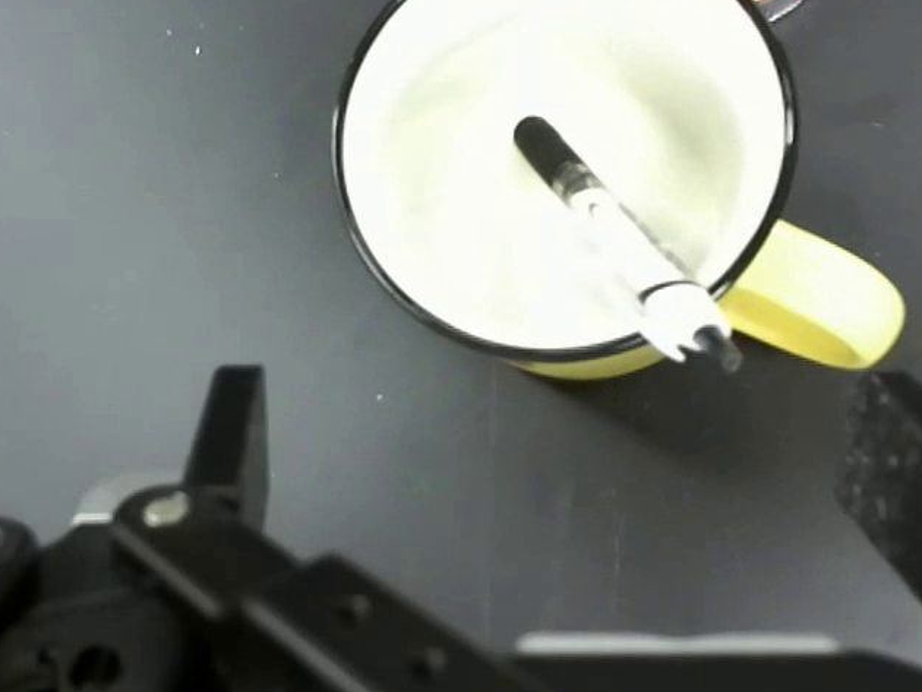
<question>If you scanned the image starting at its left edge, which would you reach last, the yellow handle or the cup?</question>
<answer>The yellow handle</answer>
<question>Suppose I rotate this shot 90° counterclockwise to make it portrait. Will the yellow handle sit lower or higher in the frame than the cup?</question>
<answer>Higher</answer>
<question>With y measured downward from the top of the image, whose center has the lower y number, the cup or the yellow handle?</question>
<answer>The cup</answer>
